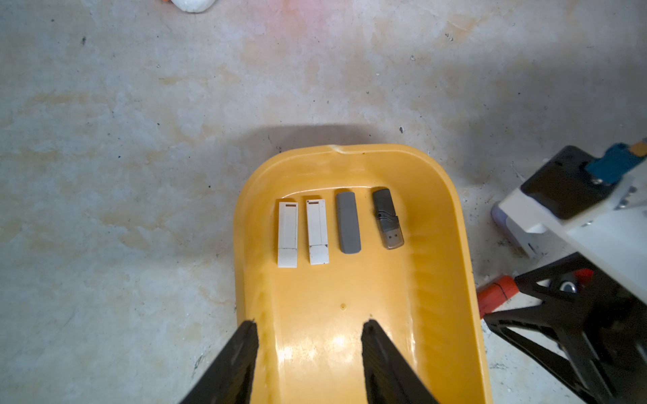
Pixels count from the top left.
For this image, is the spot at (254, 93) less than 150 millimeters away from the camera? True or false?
false
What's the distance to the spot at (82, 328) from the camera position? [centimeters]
about 19.1 centimeters
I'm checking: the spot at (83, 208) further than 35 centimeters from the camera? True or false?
false
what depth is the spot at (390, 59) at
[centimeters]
about 25.2 centimeters
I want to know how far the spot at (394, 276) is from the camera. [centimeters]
about 22.0 centimeters
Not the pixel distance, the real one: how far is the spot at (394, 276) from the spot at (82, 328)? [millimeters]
about 278 millimeters
